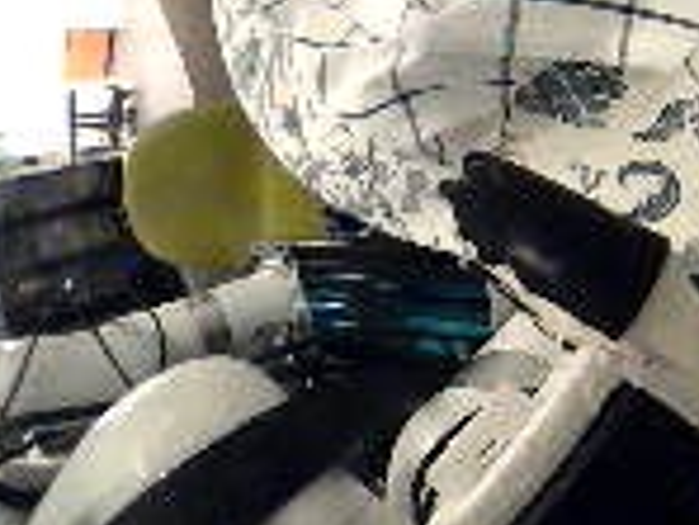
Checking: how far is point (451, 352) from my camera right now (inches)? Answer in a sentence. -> Point (451, 352) has a depth from the camera of 15.6 in.
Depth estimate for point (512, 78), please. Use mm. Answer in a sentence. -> Looking through the camera, point (512, 78) is about 151 mm away.
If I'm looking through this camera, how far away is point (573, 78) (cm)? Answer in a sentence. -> The distance between the lens and point (573, 78) is 17.7 cm.
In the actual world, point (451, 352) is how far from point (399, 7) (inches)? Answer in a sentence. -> The real-world distance between point (451, 352) and point (399, 7) is approximately 13.7 in.
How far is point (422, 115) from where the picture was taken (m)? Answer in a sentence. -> Along the camera's viewing axis, point (422, 115) is 0.186 m out.
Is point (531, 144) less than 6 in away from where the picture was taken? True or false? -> false
